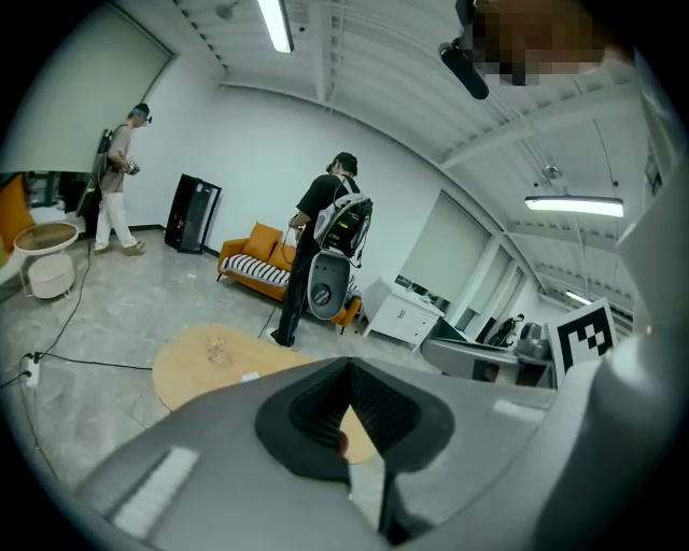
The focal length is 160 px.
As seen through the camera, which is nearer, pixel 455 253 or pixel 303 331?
pixel 303 331

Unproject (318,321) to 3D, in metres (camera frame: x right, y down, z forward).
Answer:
(-0.367, 0.572, 2.029)

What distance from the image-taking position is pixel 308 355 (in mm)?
1423

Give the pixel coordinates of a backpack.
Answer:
(323,253)

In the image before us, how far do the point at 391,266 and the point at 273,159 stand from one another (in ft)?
7.55

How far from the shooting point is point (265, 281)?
1640 millimetres

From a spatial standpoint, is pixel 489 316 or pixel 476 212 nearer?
pixel 476 212

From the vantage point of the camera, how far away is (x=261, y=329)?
1406 millimetres

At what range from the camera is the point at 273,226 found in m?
2.12

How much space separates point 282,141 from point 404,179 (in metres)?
1.80

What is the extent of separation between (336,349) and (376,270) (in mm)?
1285

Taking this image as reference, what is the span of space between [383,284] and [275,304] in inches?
57.67

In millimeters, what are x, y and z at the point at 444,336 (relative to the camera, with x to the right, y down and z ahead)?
(1614, 991, 2383)

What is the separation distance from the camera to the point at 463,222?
2444 millimetres

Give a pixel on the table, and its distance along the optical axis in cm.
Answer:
(206,359), 49.3 cm

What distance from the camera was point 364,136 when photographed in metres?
1.86

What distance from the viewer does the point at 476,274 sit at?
2.67m

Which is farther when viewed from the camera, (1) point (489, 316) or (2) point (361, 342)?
(1) point (489, 316)

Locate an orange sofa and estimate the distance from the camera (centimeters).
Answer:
(257, 264), 175.3 centimeters

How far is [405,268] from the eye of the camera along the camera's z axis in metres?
2.57
